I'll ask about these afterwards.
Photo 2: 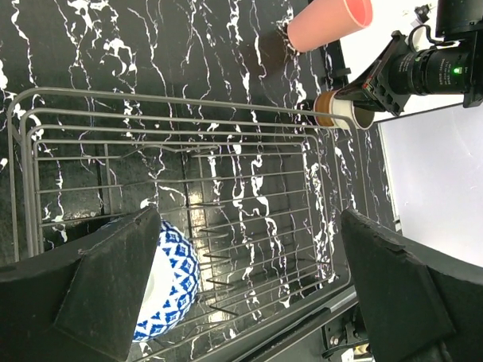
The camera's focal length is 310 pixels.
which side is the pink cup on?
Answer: Right.
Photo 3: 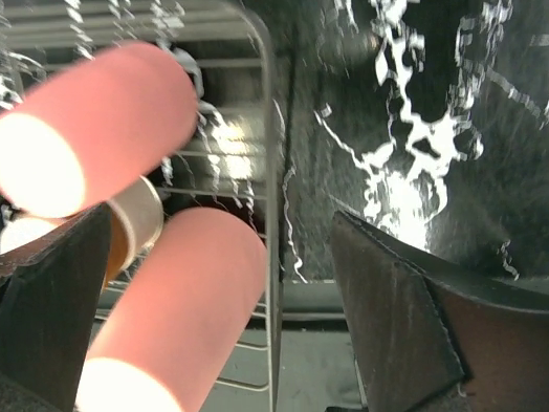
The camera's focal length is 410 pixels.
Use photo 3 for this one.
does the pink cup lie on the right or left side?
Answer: Left.
